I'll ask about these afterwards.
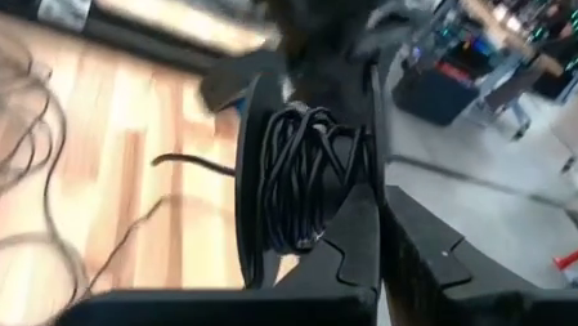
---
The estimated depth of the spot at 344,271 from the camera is 6.3cm.
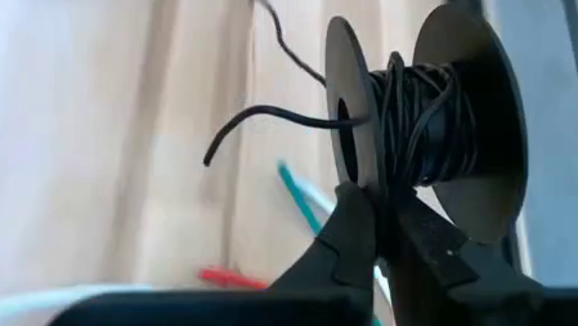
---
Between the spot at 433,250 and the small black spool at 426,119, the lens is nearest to the spot at 433,250.
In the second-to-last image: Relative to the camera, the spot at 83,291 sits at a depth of 37.7cm.
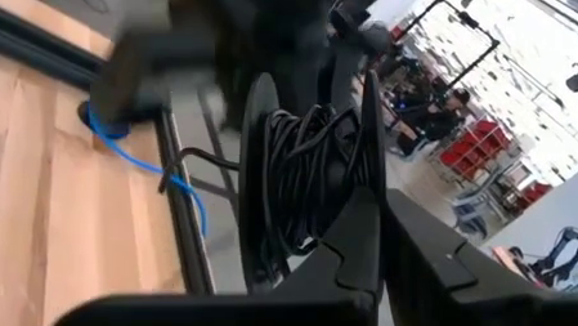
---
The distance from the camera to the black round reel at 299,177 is 11.9cm.
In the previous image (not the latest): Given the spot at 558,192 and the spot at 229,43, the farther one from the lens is the spot at 558,192.
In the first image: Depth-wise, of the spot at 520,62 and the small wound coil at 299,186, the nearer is the small wound coil at 299,186.
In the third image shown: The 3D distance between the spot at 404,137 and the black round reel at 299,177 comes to 355.4cm.
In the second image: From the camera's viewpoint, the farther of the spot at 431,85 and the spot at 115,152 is the spot at 115,152.
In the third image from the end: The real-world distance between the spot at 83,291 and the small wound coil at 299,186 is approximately 32.0cm.
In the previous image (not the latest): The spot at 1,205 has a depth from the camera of 20.6cm.
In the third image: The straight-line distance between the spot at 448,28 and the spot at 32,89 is 358.5cm.
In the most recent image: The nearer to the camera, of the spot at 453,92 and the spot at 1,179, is the spot at 1,179.
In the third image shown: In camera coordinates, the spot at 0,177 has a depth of 41.7cm.
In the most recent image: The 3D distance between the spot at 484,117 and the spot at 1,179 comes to 478.7cm.
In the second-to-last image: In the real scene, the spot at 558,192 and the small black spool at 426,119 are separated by 139.4cm, point to point.
